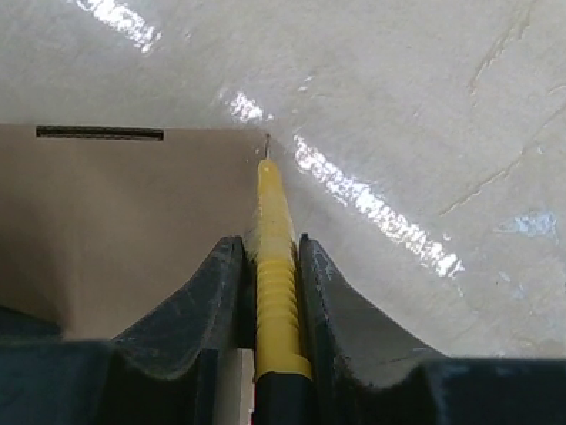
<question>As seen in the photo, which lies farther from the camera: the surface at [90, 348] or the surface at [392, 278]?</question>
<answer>The surface at [392, 278]</answer>
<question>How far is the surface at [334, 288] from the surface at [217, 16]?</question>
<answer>177 mm</answer>
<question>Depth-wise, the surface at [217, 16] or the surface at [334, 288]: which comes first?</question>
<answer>The surface at [334, 288]</answer>
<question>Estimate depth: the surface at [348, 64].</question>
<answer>250 mm</answer>
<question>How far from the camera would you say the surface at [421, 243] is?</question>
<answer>261 mm</answer>
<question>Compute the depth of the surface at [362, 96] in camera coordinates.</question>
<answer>252 mm</answer>
